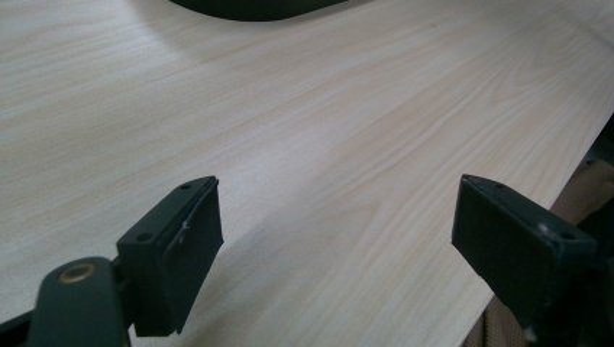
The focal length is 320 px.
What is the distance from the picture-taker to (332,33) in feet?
0.712

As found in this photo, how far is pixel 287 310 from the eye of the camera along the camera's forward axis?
127mm

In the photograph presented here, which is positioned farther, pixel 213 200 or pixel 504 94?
pixel 504 94

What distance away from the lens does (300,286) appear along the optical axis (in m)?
0.133

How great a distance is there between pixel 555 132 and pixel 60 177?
30.6cm

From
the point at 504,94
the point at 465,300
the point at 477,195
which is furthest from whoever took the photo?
the point at 504,94

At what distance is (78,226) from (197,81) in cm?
9.0

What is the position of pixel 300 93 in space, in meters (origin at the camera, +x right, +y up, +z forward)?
(-0.004, 0.047, 0.184)

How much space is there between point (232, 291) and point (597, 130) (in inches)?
11.73

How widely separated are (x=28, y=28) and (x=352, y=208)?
0.610ft

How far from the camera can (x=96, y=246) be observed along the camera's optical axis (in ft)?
0.394

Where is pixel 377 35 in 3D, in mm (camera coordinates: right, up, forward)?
(51, 102, 230)

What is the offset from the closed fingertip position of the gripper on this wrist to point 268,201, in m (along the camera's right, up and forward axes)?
(-0.028, -0.006, 0.034)

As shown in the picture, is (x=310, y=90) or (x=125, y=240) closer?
(x=125, y=240)

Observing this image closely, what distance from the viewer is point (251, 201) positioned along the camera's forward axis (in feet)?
0.475

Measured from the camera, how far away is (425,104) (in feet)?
0.682

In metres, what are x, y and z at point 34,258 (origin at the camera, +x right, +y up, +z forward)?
(-0.099, -0.031, 0.113)

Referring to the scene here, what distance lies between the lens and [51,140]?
13.4cm

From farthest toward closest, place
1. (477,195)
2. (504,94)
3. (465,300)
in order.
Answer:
1. (504,94)
2. (465,300)
3. (477,195)

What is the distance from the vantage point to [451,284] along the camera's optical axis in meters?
0.151

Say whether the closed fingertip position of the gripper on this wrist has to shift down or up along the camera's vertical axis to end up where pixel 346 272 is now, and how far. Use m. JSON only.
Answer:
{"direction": "down", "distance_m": 0.037}

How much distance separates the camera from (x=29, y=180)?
12.5 cm

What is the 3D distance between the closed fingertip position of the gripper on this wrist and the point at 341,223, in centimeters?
4.2

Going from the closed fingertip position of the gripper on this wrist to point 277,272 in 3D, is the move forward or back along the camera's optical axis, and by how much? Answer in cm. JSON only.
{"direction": "forward", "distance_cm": 2.0}

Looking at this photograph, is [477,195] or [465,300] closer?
[477,195]

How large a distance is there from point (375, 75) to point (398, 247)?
0.380ft
